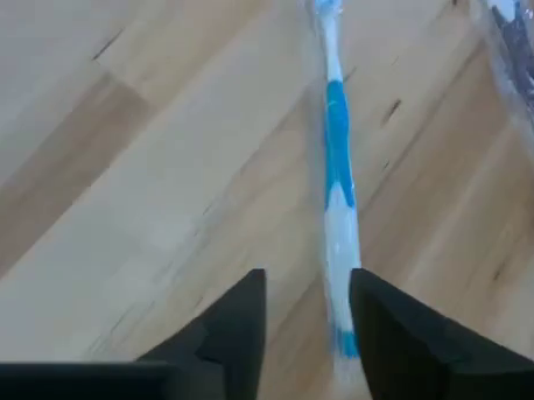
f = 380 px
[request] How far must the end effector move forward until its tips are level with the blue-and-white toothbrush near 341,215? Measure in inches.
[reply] 2.3 in
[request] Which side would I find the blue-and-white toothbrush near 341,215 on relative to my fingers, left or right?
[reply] right
